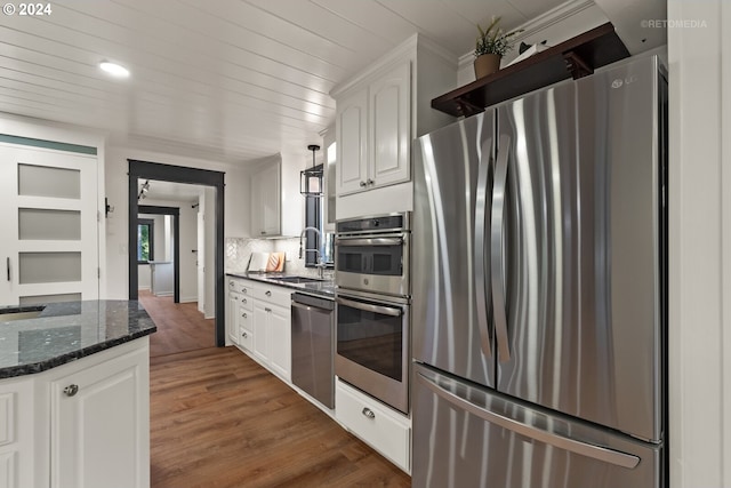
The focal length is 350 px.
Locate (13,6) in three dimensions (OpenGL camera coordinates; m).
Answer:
(-1.57, 1.06, -1.56)

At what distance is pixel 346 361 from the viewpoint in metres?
2.18

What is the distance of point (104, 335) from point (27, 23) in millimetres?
1608

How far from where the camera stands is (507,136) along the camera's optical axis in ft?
3.95

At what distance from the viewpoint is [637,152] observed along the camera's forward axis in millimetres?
925

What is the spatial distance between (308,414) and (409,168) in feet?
6.28

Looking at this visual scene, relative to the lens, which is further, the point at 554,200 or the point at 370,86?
the point at 370,86

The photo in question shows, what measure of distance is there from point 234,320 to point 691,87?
4.24 metres

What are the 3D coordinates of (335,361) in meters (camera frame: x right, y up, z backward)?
(-0.20, -0.78, -2.33)

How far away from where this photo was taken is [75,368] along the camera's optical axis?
1069 mm

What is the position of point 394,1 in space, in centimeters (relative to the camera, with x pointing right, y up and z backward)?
(13, 106, -153)

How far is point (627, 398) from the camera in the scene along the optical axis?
94 centimetres

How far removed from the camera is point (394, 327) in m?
1.81

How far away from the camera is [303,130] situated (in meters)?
3.22

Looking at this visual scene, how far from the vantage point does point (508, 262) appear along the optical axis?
1.18 meters

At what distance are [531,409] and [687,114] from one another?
0.92 m

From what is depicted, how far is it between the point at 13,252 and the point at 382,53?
3260mm

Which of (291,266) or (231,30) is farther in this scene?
(291,266)

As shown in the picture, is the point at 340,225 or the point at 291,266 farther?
the point at 291,266

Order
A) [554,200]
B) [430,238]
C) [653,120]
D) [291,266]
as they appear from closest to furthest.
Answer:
[653,120] < [554,200] < [430,238] < [291,266]

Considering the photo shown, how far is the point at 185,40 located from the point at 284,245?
2.78 metres

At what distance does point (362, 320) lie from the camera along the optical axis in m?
2.05

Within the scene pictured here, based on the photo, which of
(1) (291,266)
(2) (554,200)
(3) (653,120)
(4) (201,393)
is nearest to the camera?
(3) (653,120)
